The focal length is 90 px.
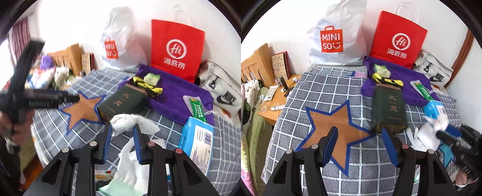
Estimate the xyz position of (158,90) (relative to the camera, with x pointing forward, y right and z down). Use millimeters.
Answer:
(265, 110, -36)

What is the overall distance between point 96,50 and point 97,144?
0.792 metres

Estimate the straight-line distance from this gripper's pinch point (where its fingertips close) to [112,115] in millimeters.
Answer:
74

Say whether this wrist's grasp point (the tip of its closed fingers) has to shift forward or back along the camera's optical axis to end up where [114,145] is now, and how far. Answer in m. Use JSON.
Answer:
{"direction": "forward", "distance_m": 0.079}

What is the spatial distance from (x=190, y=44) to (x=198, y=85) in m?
0.209

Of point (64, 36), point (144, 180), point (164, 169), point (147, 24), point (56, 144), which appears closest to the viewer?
point (164, 169)

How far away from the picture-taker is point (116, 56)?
1.249 feet

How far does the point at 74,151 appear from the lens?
6.7 cm

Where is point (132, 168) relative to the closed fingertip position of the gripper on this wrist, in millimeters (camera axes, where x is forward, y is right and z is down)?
(21, 20, 94)

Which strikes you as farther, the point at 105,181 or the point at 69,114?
the point at 69,114

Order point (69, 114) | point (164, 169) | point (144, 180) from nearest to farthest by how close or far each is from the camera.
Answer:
point (164, 169)
point (144, 180)
point (69, 114)

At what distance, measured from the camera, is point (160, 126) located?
0.235 metres

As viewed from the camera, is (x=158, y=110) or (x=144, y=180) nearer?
(x=144, y=180)

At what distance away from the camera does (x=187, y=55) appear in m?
0.264

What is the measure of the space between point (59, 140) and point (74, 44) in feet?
2.726

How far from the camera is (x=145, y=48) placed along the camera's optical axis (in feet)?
1.471

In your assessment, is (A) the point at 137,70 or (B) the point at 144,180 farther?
(A) the point at 137,70

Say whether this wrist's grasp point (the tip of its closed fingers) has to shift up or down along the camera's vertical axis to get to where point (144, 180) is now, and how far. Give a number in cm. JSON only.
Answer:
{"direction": "down", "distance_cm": 11.2}

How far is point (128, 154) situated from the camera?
0.173 m

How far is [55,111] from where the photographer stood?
0.291 meters

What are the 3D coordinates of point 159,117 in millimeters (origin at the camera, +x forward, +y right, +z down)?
(256, 110, 43)

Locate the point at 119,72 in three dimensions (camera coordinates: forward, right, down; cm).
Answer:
(44.4, -1.3, -14.8)

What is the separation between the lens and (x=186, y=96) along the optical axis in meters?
0.292

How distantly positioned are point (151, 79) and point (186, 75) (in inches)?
6.82

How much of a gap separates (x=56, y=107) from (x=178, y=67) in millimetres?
428

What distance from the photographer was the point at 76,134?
23.0 centimetres

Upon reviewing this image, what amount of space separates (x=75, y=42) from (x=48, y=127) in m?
0.913
